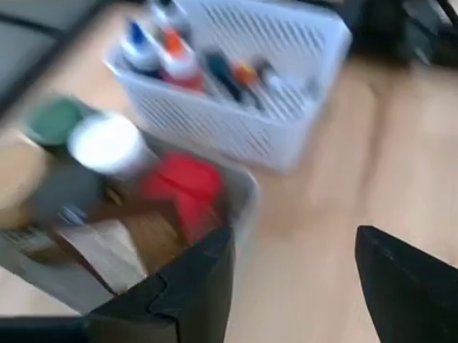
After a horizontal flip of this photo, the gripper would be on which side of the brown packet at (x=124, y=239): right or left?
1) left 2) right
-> 1
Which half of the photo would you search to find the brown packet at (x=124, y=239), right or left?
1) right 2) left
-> 2
